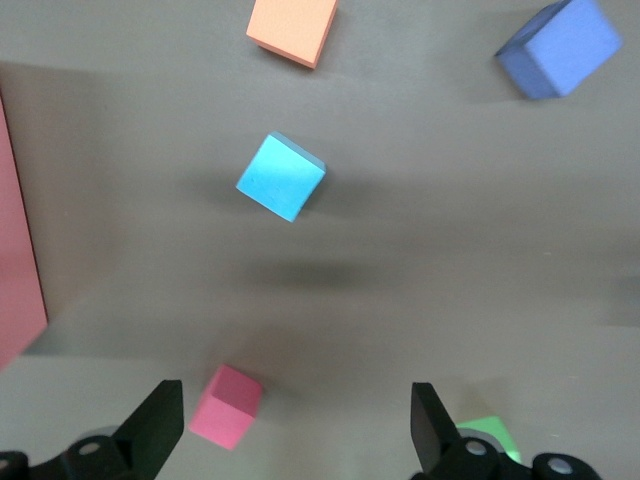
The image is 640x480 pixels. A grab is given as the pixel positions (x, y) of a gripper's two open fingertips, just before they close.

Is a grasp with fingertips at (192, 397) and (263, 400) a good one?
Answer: Yes

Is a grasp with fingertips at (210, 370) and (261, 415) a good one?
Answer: Yes

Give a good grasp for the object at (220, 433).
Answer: [[191, 400], [264, 407]]

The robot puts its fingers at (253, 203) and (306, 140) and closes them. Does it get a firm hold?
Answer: Yes

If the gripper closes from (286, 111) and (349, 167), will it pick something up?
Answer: No

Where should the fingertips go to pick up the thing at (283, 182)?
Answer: [[247, 150], [317, 197]]

